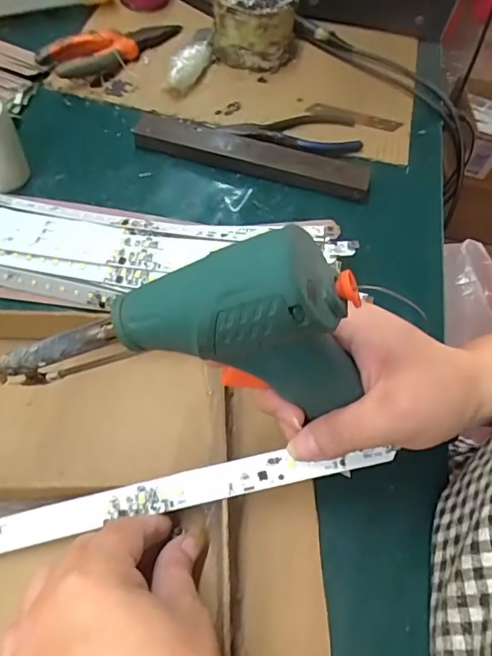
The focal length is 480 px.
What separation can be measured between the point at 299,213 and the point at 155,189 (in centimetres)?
12.6

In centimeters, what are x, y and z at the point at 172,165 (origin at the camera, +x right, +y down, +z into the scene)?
(-6.7, -14.8, 43.7)

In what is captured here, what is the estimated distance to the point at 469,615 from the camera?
7.91 inches

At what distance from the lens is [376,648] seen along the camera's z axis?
0.252 meters

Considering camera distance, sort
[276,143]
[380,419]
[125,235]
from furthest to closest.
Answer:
[276,143], [125,235], [380,419]

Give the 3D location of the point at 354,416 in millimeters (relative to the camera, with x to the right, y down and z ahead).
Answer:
(50, 41, 221)

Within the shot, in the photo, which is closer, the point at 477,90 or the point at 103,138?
the point at 103,138

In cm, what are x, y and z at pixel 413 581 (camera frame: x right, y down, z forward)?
(9.4, 14.3, 27.0)

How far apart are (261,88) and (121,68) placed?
0.143 metres

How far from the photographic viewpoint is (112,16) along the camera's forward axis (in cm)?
55.7

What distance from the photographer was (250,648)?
244mm

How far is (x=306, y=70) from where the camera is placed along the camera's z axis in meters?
0.507

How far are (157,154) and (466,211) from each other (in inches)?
43.67

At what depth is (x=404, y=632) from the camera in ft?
0.842

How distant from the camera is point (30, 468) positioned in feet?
0.928

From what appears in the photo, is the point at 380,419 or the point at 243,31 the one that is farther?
the point at 243,31

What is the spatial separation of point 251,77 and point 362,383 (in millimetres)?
398

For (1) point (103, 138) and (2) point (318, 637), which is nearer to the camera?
(2) point (318, 637)

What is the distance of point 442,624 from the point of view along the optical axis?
20.9 centimetres

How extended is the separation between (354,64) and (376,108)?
7.7 centimetres

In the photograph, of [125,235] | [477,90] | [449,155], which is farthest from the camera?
[477,90]

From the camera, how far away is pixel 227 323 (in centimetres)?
18.0

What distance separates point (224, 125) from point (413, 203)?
19.1cm
